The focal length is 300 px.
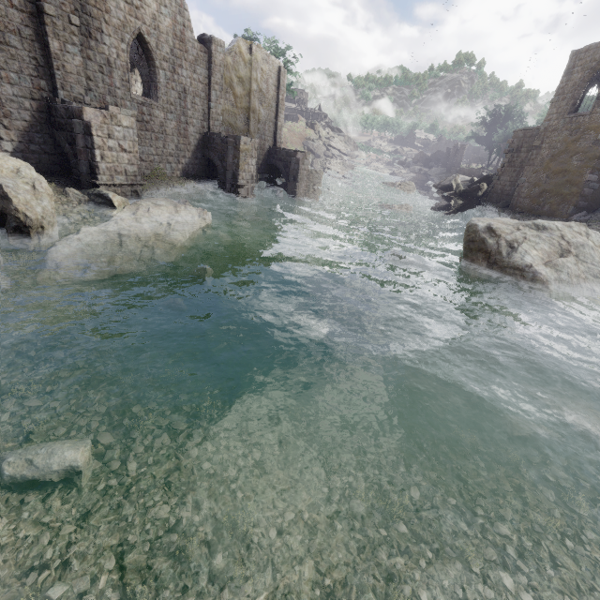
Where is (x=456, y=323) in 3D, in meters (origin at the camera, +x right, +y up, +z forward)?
(5.63, -0.86, 10.83)

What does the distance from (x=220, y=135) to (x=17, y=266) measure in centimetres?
1640

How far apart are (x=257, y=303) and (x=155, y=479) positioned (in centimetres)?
598

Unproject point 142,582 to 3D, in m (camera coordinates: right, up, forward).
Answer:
(-1.86, -3.35, 3.56)

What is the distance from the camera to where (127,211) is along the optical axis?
12281 millimetres

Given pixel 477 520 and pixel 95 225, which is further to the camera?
pixel 95 225

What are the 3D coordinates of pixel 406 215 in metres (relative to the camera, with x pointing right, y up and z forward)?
(9.91, 7.90, 27.94)

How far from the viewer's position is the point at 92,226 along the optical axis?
1047cm

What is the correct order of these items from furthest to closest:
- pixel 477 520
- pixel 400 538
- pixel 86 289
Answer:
pixel 86 289, pixel 477 520, pixel 400 538

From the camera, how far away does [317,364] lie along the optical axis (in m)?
7.83

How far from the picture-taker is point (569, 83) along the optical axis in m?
22.3

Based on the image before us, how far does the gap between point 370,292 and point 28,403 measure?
10730 millimetres

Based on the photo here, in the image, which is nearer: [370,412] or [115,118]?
[370,412]

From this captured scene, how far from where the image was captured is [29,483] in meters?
4.20

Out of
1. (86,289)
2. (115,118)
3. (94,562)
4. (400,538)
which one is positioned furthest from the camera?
(115,118)

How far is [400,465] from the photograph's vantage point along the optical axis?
18.1ft

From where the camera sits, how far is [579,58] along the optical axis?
21.7 m

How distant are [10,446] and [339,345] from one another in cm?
702

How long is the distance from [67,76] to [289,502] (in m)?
18.3

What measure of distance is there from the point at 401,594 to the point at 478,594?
1.04m

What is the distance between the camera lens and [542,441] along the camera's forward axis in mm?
6395

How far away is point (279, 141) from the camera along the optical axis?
30.1 metres

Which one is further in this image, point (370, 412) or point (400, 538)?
point (370, 412)
